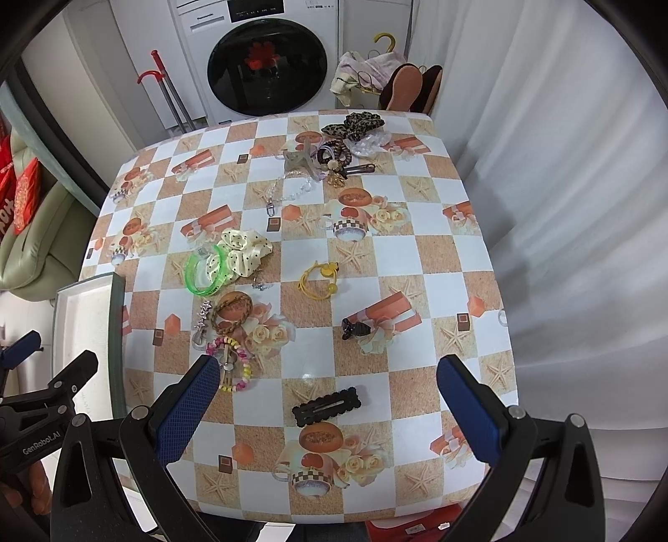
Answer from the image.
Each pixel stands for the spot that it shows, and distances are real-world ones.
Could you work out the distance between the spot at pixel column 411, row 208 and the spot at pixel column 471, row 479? ~43.6 cm
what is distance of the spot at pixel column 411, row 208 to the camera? The camera is 39.6 cm from the spot at pixel column 411, row 208.
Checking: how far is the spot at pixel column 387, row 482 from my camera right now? It's 25.1 cm away.
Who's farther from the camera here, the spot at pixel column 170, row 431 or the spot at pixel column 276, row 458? The spot at pixel column 276, row 458 is deeper.
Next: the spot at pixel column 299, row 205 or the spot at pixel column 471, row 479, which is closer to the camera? Looks like the spot at pixel column 471, row 479.
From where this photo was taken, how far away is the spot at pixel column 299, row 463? It's roughly 26.5 cm from the lens.
